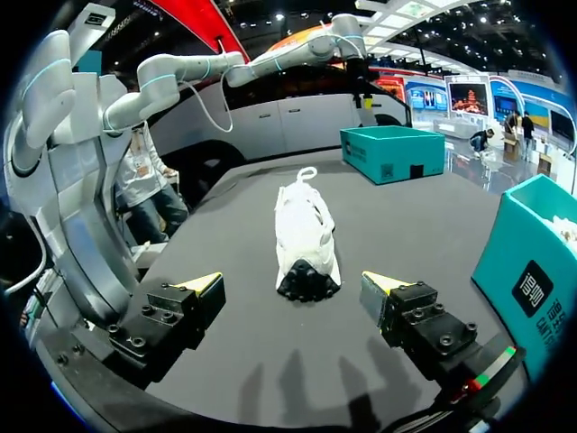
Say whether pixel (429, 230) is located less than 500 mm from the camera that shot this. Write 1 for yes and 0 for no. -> 1
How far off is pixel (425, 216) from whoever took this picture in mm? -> 351 mm
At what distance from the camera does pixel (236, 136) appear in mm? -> 2497 mm
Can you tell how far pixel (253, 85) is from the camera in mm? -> 2254 mm
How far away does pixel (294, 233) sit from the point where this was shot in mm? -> 221 mm
